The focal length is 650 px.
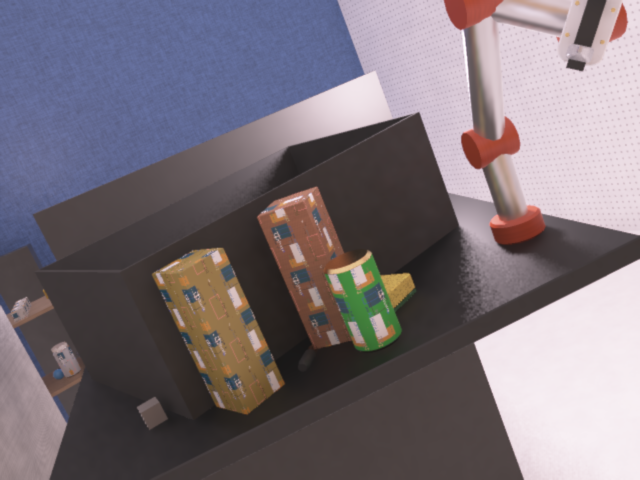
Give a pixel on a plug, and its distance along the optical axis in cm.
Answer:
[307, 358], 87.3 cm

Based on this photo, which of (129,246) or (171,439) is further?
(129,246)

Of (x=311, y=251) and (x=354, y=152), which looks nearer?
(x=311, y=251)

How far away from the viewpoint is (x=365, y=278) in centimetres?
81.5

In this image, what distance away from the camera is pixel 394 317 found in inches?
33.33

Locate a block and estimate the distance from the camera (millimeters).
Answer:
(152, 413), 885 millimeters

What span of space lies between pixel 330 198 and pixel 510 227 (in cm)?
27.7

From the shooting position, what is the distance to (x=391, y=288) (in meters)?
0.938

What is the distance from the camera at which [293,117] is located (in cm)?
154.9

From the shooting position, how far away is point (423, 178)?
114.3 cm

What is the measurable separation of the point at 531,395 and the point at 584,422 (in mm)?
252

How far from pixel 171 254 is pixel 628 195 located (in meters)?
2.829

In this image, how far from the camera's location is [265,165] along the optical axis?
4.632 feet

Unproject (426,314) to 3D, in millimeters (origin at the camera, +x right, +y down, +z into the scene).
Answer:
(145, 101, 888)

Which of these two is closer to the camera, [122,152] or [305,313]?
[305,313]

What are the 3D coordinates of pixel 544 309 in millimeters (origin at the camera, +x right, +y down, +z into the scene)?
(959, 297, 2790)

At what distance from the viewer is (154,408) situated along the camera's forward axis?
2.907ft

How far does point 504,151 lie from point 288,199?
0.334 m

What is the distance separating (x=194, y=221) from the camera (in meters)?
1.304
